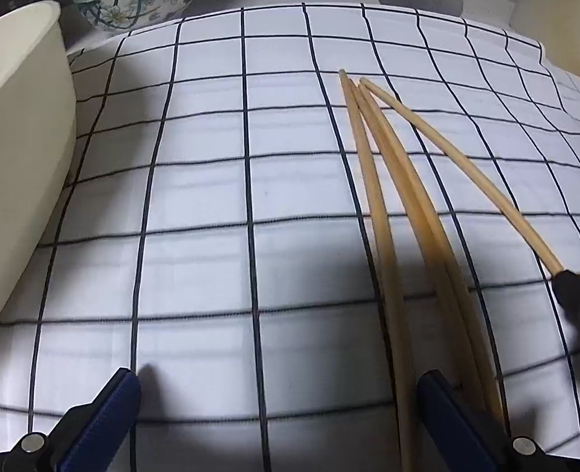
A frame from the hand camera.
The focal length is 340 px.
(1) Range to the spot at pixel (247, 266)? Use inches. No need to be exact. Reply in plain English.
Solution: From the viewpoint of this photo, the spot at pixel (247, 266) is 5 in away.
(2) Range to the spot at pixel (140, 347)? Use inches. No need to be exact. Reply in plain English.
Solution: From the viewpoint of this photo, the spot at pixel (140, 347) is 4 in away.
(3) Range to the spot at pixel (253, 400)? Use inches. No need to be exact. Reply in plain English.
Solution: From the viewpoint of this photo, the spot at pixel (253, 400) is 4 in away.
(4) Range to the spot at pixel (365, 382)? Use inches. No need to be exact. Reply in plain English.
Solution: From the viewpoint of this photo, the spot at pixel (365, 382) is 4 in away.
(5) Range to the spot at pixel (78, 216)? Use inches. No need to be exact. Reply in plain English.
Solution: From the viewpoint of this photo, the spot at pixel (78, 216) is 6 in away.
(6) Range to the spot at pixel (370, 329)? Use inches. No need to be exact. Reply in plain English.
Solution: From the viewpoint of this photo, the spot at pixel (370, 329) is 5 in away.
